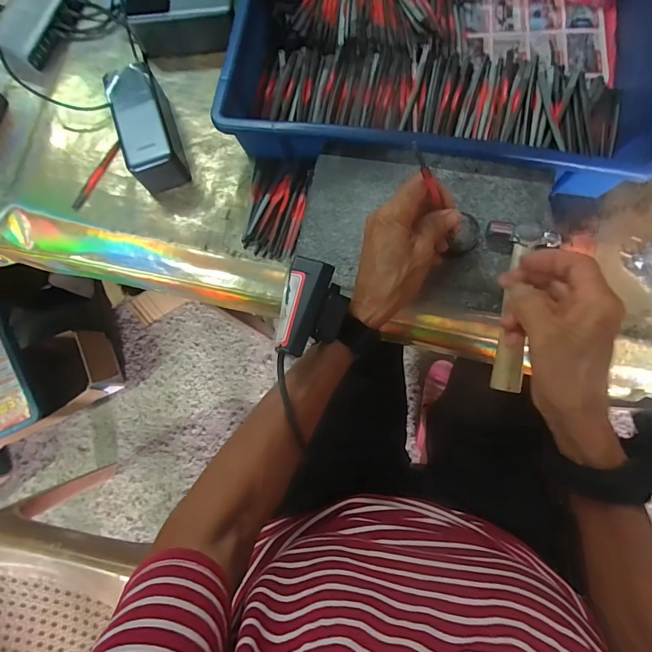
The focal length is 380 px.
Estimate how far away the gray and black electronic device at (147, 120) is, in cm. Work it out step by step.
Edges: (128, 65), (165, 191)
Actual span ≈ 15.0 cm
Span in the image = sqrt((165 - 128)^2 + (191 - 65)^2) = 131 px
Distance from the camera = focal length * actual span / span in the image = 380 * 15.0 / 131 = 43.5 cm
